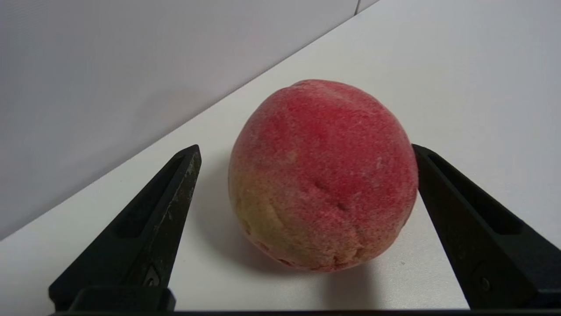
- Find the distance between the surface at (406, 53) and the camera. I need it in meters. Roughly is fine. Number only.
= 0.24
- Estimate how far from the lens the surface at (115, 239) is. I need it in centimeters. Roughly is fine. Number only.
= 7
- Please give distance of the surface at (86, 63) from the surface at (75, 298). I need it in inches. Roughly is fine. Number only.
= 4
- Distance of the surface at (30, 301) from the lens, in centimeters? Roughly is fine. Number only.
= 12
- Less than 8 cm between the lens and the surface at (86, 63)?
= no
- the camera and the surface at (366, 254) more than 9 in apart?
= no
